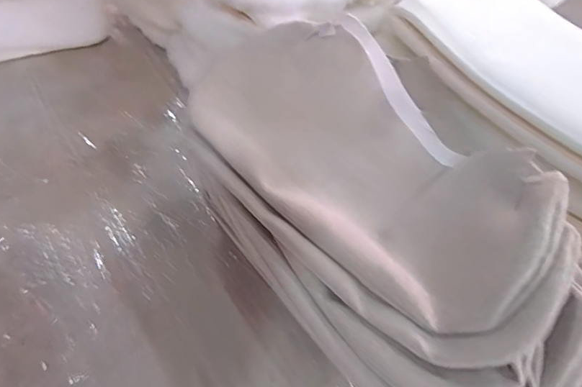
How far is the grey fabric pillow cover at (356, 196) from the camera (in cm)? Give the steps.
Edges: (224, 53), (532, 281)
Real span ≈ 44.2 cm
Span in the image = √((532 - 224)² + (281 - 53)²) = 383 px
Focal length ≈ 460 px
Distance from the camera = focal length × real span / span in the image = 460 × 44.2 / 383 = 53.1 cm
